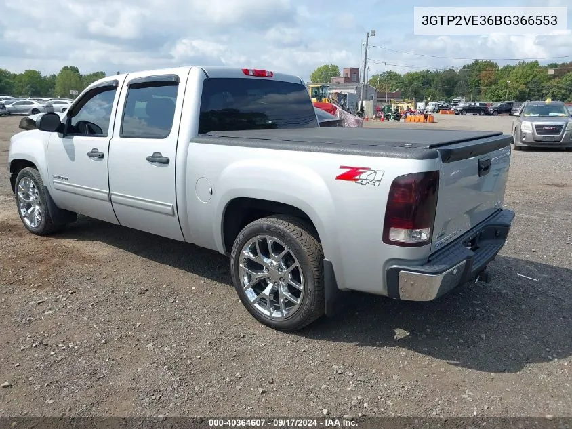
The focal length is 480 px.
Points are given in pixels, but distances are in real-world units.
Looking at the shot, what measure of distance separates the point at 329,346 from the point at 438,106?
81369mm

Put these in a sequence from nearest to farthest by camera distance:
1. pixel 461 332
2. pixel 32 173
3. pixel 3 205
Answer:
pixel 461 332, pixel 32 173, pixel 3 205

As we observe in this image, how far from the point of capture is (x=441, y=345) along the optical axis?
340 centimetres

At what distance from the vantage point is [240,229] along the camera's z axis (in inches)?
157

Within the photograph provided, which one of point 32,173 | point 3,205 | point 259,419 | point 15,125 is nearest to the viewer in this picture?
point 259,419

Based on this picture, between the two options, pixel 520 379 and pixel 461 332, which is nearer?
pixel 520 379

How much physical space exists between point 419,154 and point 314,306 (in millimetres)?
1268

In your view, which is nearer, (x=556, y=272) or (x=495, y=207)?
(x=495, y=207)

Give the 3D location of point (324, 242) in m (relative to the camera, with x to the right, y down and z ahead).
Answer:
(0.25, 0.18, 3.17)

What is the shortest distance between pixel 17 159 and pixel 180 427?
462cm

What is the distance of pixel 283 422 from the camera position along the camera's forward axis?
8.71ft

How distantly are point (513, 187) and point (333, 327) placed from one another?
6.83 meters

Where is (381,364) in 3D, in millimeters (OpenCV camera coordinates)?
(628, 993, 3185)

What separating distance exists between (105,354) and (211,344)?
0.72 meters

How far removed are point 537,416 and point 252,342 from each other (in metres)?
1.82

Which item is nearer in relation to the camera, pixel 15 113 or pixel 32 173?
pixel 32 173

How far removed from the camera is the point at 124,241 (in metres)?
5.67

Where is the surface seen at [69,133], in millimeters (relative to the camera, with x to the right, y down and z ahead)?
(-2277, -848, 5080)

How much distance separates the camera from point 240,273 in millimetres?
3721

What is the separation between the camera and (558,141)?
46.6ft

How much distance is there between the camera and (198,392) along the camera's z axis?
2.90 m

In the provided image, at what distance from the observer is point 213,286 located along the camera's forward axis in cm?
439

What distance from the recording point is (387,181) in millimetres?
2806
